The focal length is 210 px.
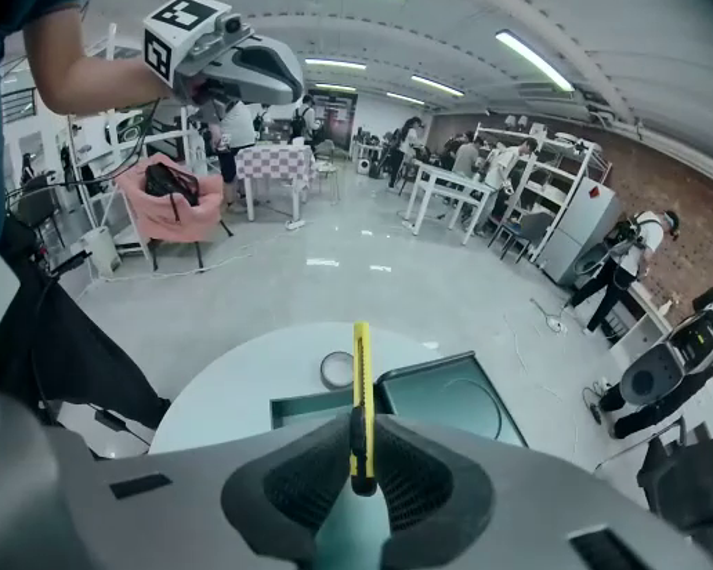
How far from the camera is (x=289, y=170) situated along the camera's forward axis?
221.3 centimetres

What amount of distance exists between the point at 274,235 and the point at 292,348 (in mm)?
2258

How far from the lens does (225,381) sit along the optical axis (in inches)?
11.16

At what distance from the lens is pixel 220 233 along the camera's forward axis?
7.317 feet

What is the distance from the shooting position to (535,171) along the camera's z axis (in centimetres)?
308.8

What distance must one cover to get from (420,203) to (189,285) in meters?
4.18

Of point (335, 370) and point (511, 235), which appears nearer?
point (335, 370)

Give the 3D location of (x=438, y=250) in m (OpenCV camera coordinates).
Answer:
(1.066, -0.464, 2.635)

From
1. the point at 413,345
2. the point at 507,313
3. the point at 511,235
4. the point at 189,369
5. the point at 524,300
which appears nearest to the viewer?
the point at 413,345

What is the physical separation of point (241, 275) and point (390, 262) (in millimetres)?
1439

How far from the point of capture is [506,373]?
1.25m

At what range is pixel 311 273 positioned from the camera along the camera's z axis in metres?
1.84

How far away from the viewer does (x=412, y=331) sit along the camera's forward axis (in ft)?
4.81

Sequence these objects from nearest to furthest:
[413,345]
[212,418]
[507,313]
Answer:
[212,418]
[413,345]
[507,313]

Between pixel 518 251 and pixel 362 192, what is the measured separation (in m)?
3.30

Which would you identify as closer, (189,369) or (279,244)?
(189,369)

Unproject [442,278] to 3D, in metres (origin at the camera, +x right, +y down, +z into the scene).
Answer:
(0.901, -0.084, 2.106)

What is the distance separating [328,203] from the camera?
341.1cm

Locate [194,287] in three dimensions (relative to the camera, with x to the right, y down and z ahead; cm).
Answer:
(-134.4, -0.8, 150.3)

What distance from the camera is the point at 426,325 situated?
154.3 cm

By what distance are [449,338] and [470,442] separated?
158.6cm

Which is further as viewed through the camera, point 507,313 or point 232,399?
point 507,313

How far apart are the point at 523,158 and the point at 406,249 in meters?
3.52
